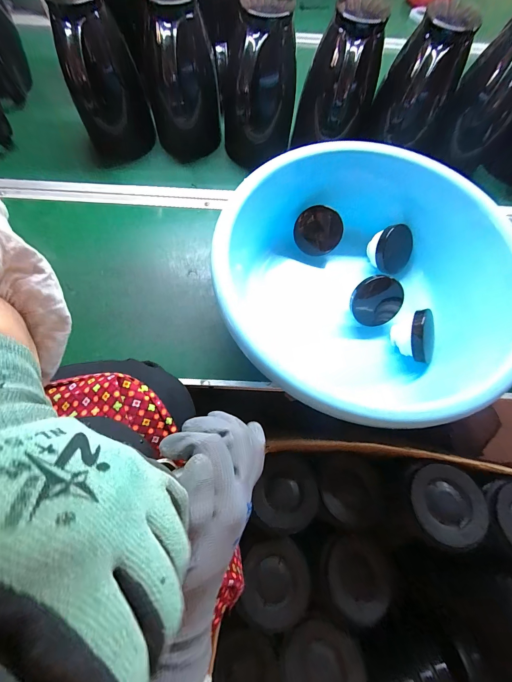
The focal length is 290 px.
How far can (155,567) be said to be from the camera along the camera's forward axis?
4.36 inches

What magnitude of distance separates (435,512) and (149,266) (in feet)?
1.94

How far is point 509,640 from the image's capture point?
0.43 metres

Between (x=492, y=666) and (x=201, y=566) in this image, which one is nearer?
(x=201, y=566)

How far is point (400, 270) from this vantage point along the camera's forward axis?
50.1cm

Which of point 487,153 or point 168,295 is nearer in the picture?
point 168,295

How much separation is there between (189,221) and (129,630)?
0.54 meters

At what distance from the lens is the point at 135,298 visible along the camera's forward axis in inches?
18.40

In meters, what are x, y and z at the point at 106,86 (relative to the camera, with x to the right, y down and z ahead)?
(-0.268, -0.455, 0.505)

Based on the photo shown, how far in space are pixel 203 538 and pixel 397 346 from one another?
15.38 inches

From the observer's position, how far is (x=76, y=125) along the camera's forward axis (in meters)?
0.57

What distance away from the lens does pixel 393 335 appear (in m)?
0.45

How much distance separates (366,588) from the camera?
469 millimetres

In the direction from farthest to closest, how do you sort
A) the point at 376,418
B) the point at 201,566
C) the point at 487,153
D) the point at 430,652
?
the point at 487,153 → the point at 430,652 → the point at 376,418 → the point at 201,566

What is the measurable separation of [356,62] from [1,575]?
62.3 cm

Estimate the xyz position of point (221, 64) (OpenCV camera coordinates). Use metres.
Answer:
(-0.065, -0.509, 0.529)

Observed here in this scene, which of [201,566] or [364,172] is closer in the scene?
[201,566]

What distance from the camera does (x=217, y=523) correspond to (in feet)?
0.62

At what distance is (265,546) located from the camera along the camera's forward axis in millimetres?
483

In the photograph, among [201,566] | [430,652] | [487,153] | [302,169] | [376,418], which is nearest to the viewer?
[201,566]

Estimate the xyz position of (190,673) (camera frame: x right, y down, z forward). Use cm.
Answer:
(-4.1, 20.6, 18.1)

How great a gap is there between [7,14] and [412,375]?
1.04 m

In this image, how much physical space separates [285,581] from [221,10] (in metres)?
0.95
